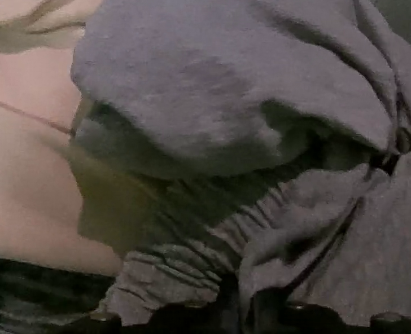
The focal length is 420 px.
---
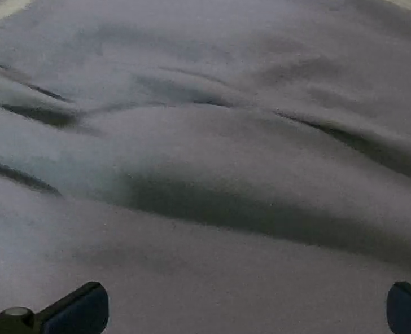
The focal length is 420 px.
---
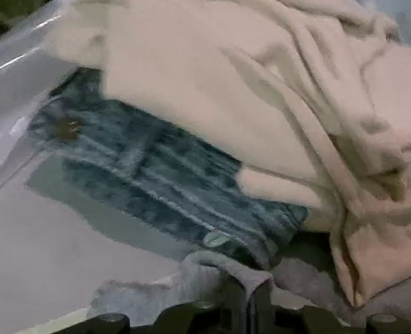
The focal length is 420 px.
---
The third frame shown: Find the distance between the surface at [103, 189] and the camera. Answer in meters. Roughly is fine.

Maybe 0.25 m.

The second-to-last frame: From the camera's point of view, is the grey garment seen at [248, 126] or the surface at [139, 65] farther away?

The surface at [139, 65].

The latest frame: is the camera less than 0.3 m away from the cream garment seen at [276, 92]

Yes.

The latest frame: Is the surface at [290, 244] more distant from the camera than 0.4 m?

No.

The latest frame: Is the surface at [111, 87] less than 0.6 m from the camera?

Yes.

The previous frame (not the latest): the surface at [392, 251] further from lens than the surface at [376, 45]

No.

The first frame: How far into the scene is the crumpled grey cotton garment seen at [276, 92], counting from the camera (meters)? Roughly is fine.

0.12 m, roughly.

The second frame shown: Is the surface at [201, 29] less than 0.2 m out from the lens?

No.

